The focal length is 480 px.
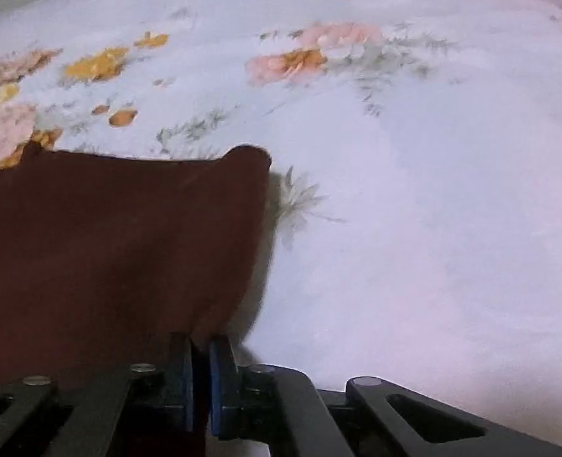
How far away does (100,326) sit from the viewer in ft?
0.50

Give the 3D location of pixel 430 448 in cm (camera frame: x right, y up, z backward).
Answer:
(2.4, -3.3, -6.7)

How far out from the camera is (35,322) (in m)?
0.15

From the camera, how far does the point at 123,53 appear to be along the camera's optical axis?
1.370 feet

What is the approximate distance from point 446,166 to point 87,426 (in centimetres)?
19.9

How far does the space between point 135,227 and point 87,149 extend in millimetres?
122

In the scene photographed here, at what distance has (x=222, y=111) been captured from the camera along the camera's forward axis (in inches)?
11.44

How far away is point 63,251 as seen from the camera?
0.18 meters

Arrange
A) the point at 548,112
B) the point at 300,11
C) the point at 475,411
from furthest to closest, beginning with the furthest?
the point at 300,11 > the point at 548,112 > the point at 475,411

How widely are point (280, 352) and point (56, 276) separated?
0.290 feet

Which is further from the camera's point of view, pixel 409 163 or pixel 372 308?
pixel 409 163

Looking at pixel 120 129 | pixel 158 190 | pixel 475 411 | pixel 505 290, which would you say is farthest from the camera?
pixel 120 129

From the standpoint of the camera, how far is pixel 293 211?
21.2cm

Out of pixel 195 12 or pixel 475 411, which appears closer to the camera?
pixel 475 411

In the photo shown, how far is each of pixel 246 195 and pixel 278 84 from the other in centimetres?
13.7

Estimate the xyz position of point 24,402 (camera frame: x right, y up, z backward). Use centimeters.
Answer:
(-4.4, -3.1, -7.3)

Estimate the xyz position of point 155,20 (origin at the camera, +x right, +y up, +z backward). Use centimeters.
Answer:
(-13.1, 22.9, -48.6)

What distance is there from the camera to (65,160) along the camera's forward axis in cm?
25.4

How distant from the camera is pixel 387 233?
19.5 cm

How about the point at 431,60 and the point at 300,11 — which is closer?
the point at 431,60

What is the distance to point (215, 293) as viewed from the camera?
16.1 centimetres

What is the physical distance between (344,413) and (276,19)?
1.314ft

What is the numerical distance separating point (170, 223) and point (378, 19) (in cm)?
29.1
